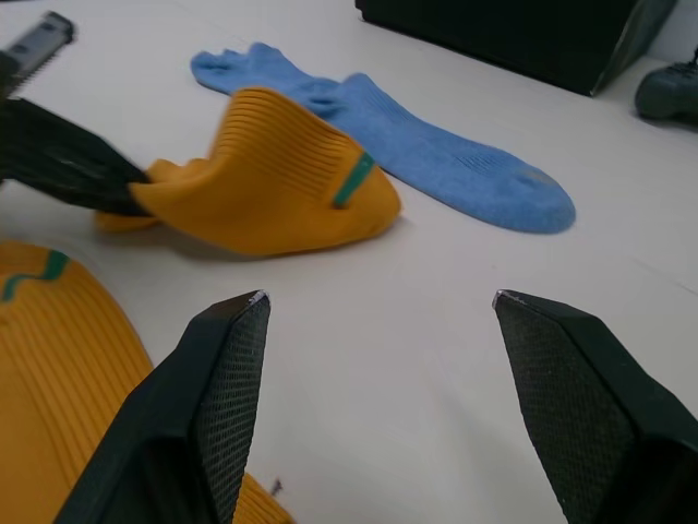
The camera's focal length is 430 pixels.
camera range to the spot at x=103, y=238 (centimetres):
22.1
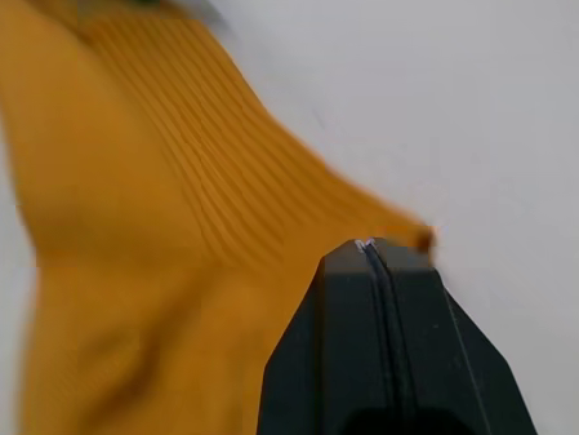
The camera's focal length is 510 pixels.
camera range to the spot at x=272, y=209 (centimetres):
14.5
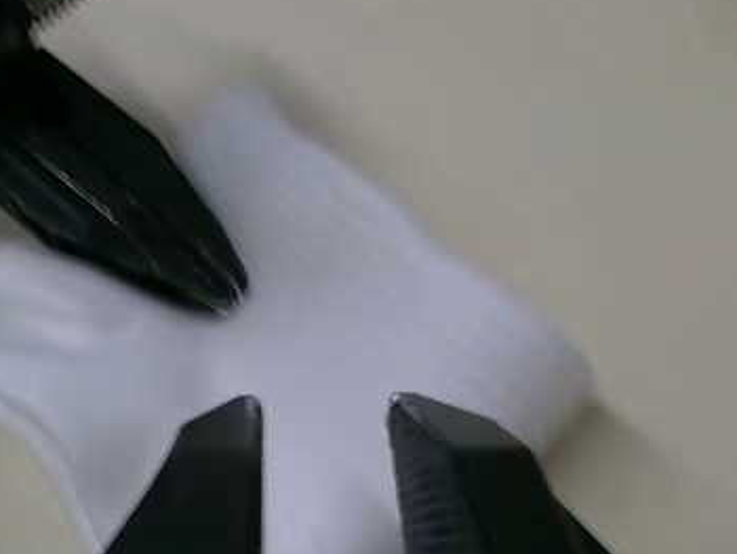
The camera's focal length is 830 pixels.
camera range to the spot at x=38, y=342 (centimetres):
16.6
